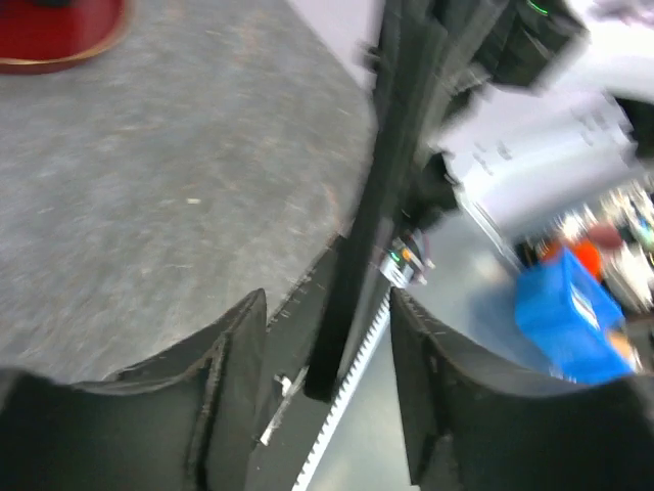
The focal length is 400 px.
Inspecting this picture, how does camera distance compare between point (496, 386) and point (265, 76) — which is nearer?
point (496, 386)

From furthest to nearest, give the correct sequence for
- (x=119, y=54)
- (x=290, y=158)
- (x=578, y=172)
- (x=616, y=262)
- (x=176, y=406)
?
(x=616, y=262), (x=578, y=172), (x=290, y=158), (x=119, y=54), (x=176, y=406)

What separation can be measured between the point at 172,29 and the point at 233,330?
554 millimetres

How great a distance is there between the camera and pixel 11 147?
34.8 cm

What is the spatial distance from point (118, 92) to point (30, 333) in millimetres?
270

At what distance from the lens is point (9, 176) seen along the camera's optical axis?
33.8 cm

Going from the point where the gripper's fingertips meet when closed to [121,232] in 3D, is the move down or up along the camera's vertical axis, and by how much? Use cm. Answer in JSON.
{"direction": "up", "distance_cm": 3.2}

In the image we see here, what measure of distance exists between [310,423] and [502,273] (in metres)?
0.542

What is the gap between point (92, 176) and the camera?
1.249 feet

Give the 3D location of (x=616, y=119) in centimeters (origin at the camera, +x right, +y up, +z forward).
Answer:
(30.8, 13.9, 42.9)

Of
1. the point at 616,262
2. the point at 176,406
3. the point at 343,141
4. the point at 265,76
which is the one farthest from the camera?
the point at 616,262

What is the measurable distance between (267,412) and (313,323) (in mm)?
114

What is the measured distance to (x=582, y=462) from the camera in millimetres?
38

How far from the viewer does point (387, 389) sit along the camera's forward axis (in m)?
0.498

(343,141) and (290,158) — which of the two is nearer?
(290,158)

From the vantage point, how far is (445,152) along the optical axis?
20.15 inches

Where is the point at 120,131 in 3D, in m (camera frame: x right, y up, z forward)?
(-0.224, 0.122, 0.418)

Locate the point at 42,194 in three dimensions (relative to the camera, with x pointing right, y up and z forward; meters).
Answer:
(-0.255, 0.046, 0.348)

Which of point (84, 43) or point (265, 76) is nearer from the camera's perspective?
point (84, 43)

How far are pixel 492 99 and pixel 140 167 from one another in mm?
602

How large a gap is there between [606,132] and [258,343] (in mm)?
474

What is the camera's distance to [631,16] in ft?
1.079

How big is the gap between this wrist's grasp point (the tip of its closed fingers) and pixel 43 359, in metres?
0.276

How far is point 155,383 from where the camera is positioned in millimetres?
66

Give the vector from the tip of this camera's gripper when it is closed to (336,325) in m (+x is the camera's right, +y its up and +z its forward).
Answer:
(0.003, -0.009, -0.010)

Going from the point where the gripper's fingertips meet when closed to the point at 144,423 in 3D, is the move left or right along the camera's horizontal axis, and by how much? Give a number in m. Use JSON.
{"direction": "left", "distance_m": 0.022}

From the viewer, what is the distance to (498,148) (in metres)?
0.479
